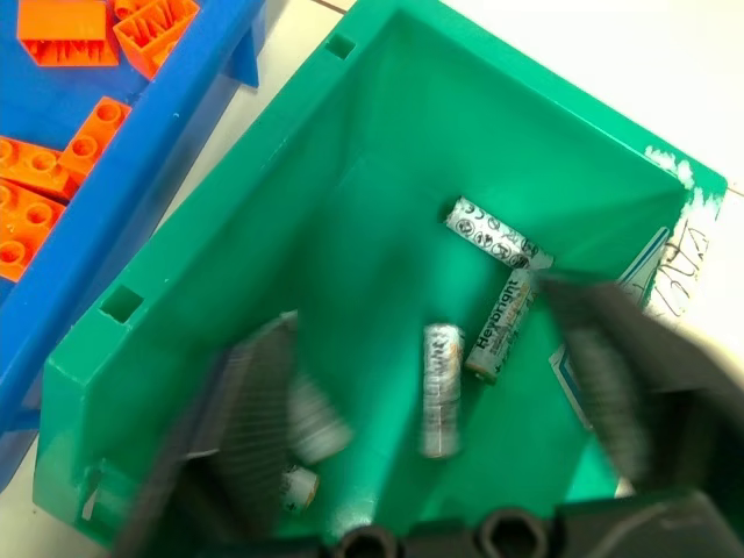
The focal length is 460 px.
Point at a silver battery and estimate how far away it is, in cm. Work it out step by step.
Position in the image: (479, 227)
Edge pixels: (490, 254), (507, 227)
Span in pixels = sqrt((507 - 490)^2 + (254 - 227)^2) = 32 px
Actual span ≈ 1.4 cm
Distance from the camera = focal length * actual span / span in pixels = 460 * 1.4 / 32 = 20.1 cm
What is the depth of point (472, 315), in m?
0.21
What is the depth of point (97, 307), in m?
0.10
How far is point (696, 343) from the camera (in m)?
0.07
